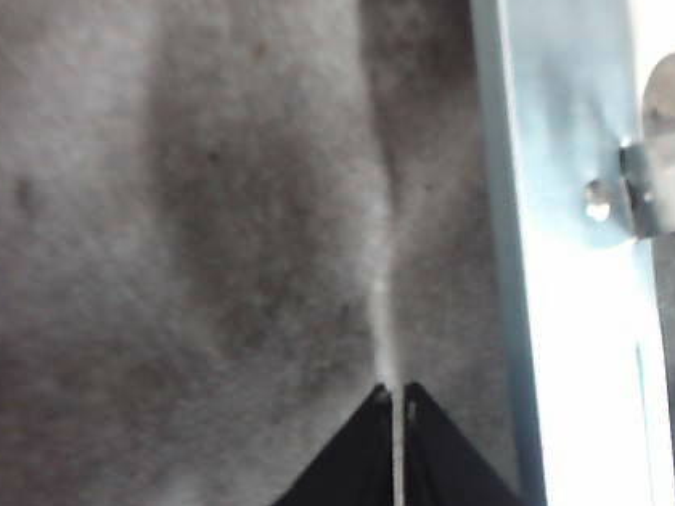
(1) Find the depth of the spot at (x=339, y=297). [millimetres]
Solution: 133
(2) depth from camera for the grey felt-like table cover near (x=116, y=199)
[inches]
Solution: 4.5
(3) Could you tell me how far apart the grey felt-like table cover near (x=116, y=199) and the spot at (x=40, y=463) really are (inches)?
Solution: 1.5
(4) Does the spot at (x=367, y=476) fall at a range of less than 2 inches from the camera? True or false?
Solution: False
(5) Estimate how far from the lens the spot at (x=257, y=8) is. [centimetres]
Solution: 12.4
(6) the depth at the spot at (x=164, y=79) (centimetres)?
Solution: 11.6
